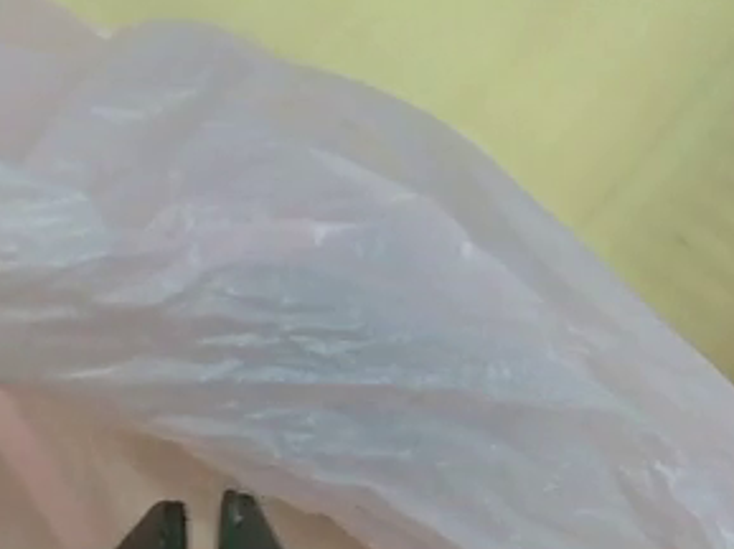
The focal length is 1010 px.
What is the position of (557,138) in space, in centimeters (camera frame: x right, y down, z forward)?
(5.4, -3.8, 30.7)

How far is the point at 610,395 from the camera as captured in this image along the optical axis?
0.826 feet

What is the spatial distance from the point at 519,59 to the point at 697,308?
89mm

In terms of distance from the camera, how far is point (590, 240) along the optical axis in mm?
297

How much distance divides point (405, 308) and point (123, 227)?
0.244ft

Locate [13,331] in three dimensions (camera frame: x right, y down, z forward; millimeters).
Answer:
(-87, 14, 240)

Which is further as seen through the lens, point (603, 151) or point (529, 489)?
point (603, 151)

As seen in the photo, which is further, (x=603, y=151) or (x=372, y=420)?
(x=603, y=151)

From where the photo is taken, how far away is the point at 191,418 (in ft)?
0.79

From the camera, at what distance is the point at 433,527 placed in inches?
9.33

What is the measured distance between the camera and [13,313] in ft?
0.79

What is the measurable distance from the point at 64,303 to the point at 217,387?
0.04 meters

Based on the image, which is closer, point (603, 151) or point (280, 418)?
point (280, 418)

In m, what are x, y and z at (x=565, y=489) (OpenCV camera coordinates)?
(0.046, 0.051, 0.241)

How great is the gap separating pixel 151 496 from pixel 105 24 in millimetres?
142

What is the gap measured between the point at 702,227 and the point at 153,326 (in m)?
0.16

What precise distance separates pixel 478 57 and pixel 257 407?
0.13 metres

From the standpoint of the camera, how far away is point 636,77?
317 millimetres

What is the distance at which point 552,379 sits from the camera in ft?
0.82

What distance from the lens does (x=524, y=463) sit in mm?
243

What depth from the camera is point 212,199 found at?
0.874 feet
